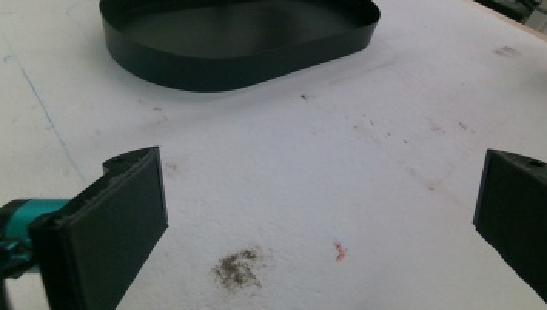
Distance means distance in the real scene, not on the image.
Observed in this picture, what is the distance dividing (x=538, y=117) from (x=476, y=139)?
0.11 metres

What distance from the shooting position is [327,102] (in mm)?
282

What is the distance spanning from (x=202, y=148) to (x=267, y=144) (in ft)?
0.14

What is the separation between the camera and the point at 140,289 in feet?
0.50

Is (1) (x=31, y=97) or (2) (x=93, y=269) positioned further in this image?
(1) (x=31, y=97)

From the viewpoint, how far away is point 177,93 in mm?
254

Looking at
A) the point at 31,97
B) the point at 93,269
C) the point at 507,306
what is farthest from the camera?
the point at 31,97

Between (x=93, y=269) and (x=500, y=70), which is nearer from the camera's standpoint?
(x=93, y=269)

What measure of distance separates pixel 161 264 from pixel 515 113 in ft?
1.18

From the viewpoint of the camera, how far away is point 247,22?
1.162ft

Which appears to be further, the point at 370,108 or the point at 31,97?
the point at 370,108

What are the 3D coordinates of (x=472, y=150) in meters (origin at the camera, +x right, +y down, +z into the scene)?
(0.167, -0.004, 0.273)

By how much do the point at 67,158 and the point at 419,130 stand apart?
25.8cm

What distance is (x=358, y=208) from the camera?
8.18 inches

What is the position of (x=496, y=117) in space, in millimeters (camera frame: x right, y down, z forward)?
(221, -36, 318)

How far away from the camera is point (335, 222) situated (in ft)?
0.65

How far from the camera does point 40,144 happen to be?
0.20 meters

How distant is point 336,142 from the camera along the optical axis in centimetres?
24.8

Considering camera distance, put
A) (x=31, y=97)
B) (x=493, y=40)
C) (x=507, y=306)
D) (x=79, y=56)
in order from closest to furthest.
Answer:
1. (x=507, y=306)
2. (x=31, y=97)
3. (x=79, y=56)
4. (x=493, y=40)

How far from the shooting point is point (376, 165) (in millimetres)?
239

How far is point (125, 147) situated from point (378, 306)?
0.555 ft

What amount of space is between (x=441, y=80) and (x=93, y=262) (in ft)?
1.22

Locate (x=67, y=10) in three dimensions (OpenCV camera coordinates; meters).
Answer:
(-0.189, -0.133, 0.308)
